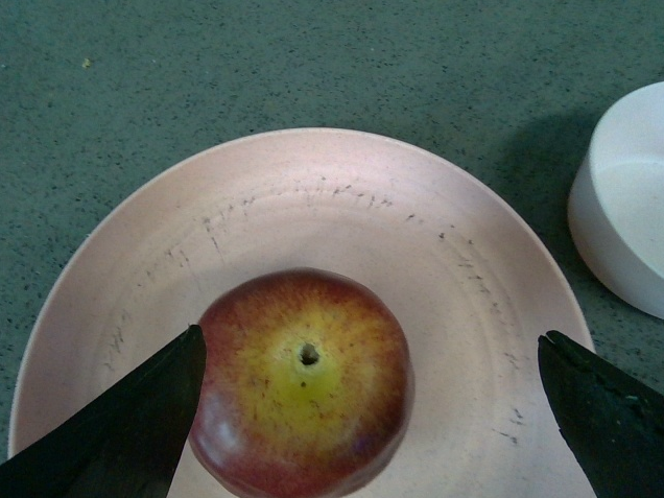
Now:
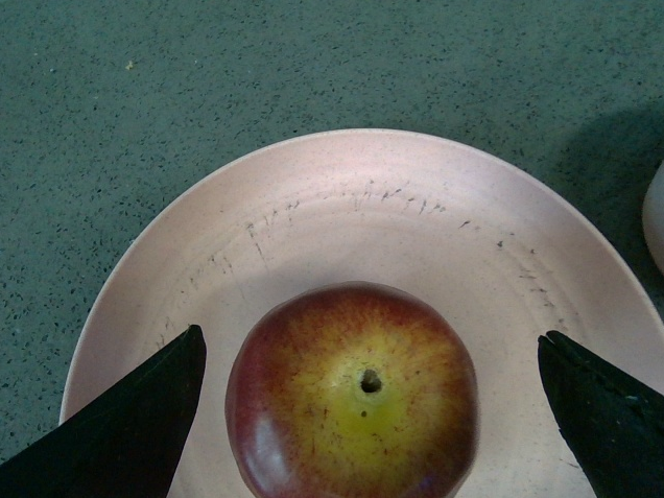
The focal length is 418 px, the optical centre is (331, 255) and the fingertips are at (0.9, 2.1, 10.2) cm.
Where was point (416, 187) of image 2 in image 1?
[365, 183]
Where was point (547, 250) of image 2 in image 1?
[483, 240]
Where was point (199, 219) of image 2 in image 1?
[156, 215]
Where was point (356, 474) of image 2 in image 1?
[294, 437]
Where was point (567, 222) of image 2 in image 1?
[499, 215]
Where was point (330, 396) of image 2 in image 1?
[271, 368]
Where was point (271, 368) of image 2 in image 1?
[218, 344]
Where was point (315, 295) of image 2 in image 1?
[261, 279]
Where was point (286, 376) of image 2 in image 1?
[231, 351]
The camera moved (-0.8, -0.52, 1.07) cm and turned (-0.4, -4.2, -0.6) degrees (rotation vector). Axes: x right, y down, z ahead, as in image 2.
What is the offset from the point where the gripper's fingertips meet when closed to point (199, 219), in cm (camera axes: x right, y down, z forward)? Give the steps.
Match in image 1: (156, 215)
Lens distortion: small
With the camera's turn undone = (156, 215) rotated by (0.4, 4.2, 0.6) degrees = (191, 212)
Shift in x = 191 - 199 = -8 px, too small to triangulate
Depth ≈ 19.7 cm
Right of the camera = (x - centre x) · depth / focal length = (199 - 331) · 19.7 / 418 = -6.2 cm
Down from the camera = (y - centre y) · depth / focal length = (219 - 255) · 19.7 / 418 = -1.7 cm
From the fingertips = (right, down, depth) - fingertips = (-6.2, -1.7, 19.7) - (0.9, 2.1, 10.2) = (-7.1, -3.8, 9.5) cm
Between the fingers? no
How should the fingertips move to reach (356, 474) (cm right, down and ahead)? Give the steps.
Match in image 1: (294, 437)
Lens distortion: small
With the camera's turn undone = (294, 437) rotated by (0.4, 4.2, 0.6) degrees = (323, 433)
Shift in y = 433 - 474 = -41 px
Pixels from centre = 433 - 255 = 178 px
Depth = (focal length · move down - pixels from centre · move ahead) / shift = (418 · (-0.52) - 178 · 1.07) / (-41) = (-217.36 - 190.46) / (-41) = -407.82 / (-41) = 9.9 cm
Right of the camera = (x - centre x) · depth / focal length = (356 - 331) · 9.9 / 418 = 0.6 cm
Down from the camera = (y - centre y) · depth / focal length = (474 - 255) · 9.9 / 418 = 5.2 cm
From the fingertips = (right, down, depth) - fingertips = (0.6, 5.2, 9.9) - (0.9, 2.1, 10.2) = (-0.3, 3.1, -0.3) cm
Between the fingers? no
